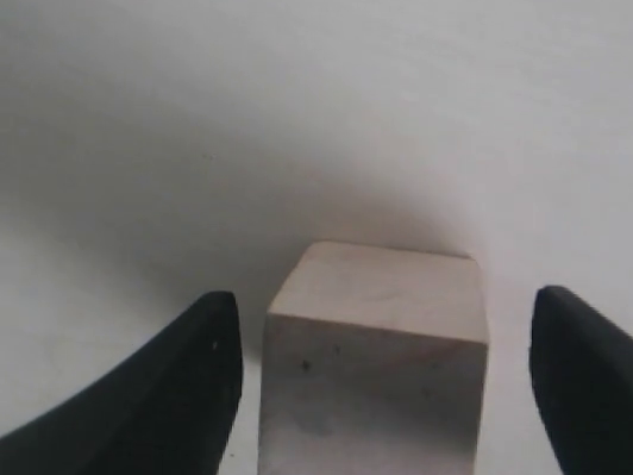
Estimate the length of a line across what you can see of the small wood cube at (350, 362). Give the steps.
Real size ≈ 3.9 cm
Endpoints: (263, 359), (484, 368)
Size in the image = √((484 − 263)² + (368 − 359)²) = 221 px
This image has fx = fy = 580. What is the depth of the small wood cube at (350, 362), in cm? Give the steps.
Depth = focal length × real size ÷ size in the image = 580 × 3.9 ÷ 221 = 10.2 cm
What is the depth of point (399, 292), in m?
0.12
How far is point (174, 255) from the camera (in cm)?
14.8
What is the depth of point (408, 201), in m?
0.14
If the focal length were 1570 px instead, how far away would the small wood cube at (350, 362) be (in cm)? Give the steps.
Depth = focal length × real size ÷ size in the image = 1570 × 3.9 ÷ 221 = 27.7 cm
